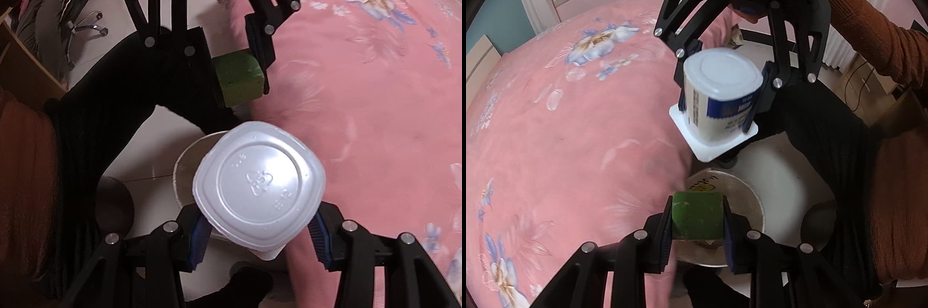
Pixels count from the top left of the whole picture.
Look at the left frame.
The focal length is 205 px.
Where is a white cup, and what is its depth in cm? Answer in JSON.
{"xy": [259, 186], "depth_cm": 7.0}
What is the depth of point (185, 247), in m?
0.069
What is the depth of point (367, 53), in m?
0.244
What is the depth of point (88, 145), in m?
0.284
